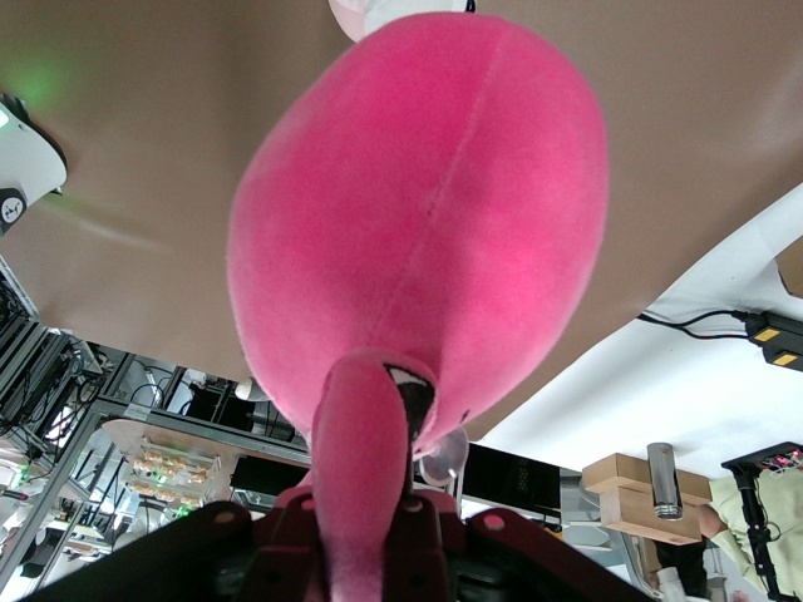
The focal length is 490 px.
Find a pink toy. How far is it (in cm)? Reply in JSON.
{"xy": [419, 216], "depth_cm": 14.6}
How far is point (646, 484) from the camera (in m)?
1.472
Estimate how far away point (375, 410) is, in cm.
11.2
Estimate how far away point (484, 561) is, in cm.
10.8
